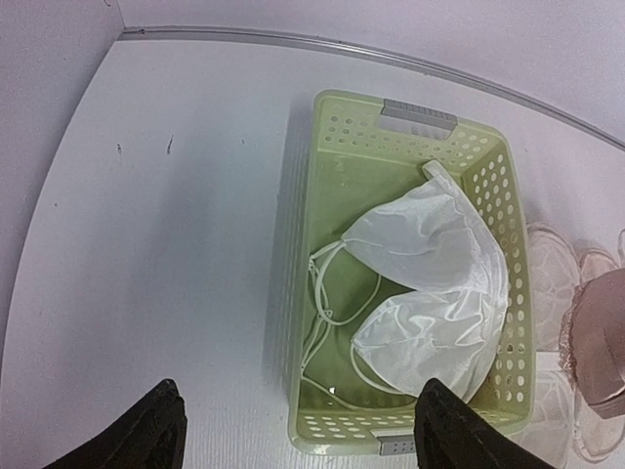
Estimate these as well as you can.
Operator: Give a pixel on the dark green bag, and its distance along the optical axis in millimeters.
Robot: no dark green bag in this image
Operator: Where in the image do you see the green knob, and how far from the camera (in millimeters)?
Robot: no green knob in this image
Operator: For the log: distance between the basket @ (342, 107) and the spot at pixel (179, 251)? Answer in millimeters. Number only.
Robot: 203
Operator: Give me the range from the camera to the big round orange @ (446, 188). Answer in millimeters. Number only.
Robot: not in the image
